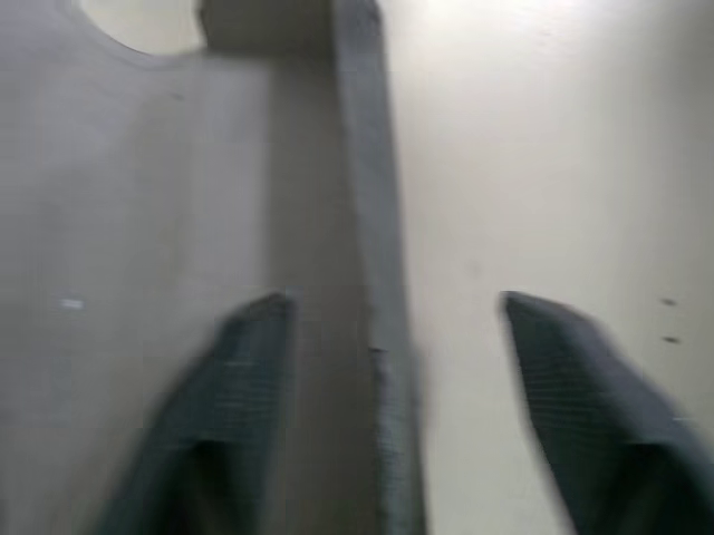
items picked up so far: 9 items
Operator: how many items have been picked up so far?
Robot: 9 items
Operator: Which is nearer to the camera, would you say: the point at (214, 52) or the grey case at (166, 200)?
Robot: the grey case at (166, 200)
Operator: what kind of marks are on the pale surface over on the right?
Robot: a few small dark specks
Operator: Looking at this photo, what's the depth of the point at (571, 424)?
Robot: about 0.072 meters
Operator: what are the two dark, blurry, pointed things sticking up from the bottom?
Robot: they're the two fingers of the gripper.
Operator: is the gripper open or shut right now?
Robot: it's open, with a wide gap in the middle.
